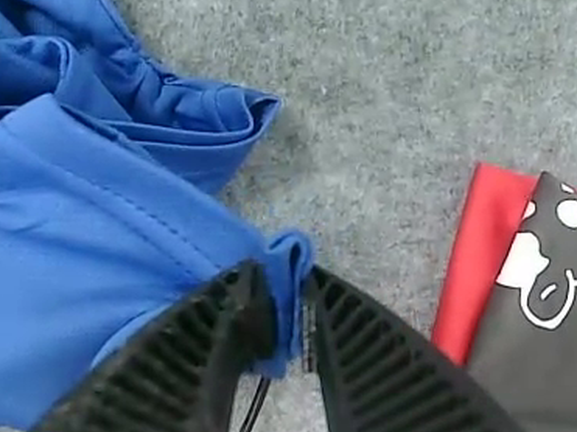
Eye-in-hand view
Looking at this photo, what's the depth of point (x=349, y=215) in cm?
Approximately 26.2 centimetres
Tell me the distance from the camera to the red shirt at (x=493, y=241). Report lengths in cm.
Approximately 26.6 centimetres
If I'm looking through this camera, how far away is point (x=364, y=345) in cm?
Approximately 11.0 centimetres
